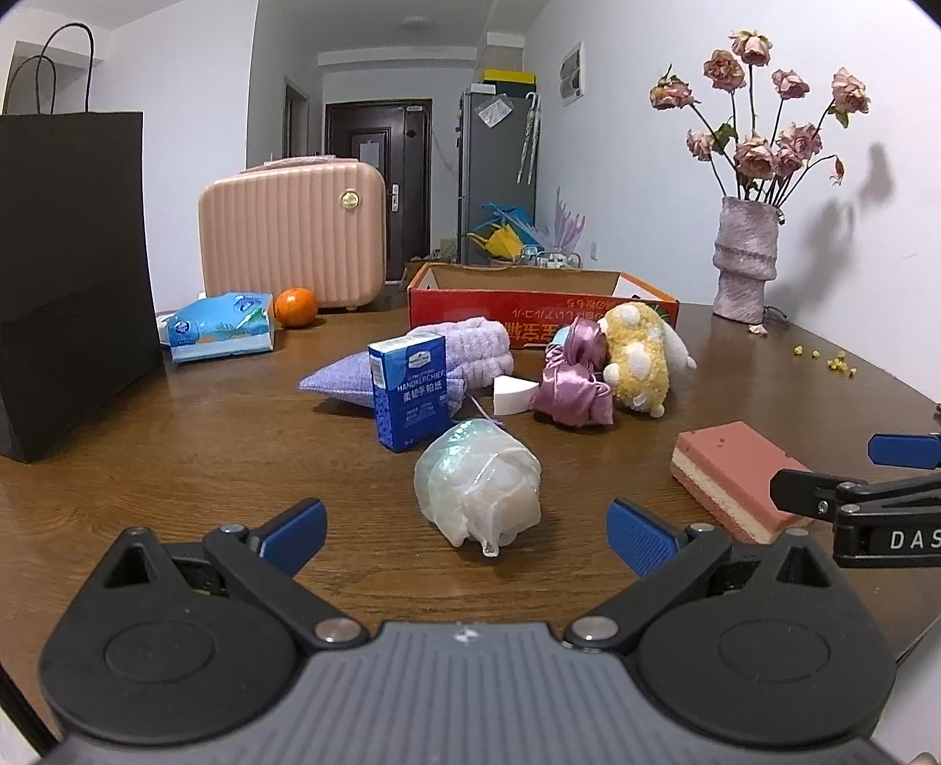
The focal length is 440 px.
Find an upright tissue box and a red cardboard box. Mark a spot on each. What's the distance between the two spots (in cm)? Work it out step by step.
Upright tissue box: pixel (410, 388), depth ≈ 29.7 cm
Red cardboard box: pixel (541, 300), depth ≈ 48.4 cm
Offset across the image ≈ 15.9 cm
Depth offset = 48.4 − 29.7 = 18.7 cm
Total distance = √(offset across the image² + depth offset²) = √(15.9² + 18.7²) = 24.5 cm
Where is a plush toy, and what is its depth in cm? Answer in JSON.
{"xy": [637, 367], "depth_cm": 33.9}
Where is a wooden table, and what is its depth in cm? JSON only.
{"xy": [176, 471], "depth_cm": 26.7}
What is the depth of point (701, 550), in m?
0.081
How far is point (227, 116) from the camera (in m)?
2.093
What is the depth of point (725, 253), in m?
0.706
